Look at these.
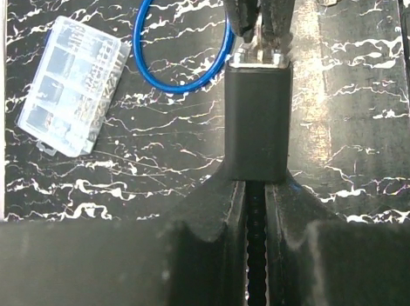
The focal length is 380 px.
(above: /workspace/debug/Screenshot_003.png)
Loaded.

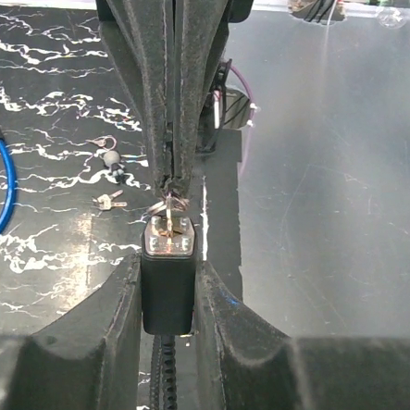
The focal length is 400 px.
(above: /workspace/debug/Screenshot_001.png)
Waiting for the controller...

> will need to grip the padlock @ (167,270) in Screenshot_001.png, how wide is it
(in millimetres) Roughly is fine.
17 mm
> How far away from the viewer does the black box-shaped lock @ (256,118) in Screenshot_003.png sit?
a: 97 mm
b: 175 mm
a: 97 mm
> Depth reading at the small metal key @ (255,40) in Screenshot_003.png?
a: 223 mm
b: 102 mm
b: 102 mm
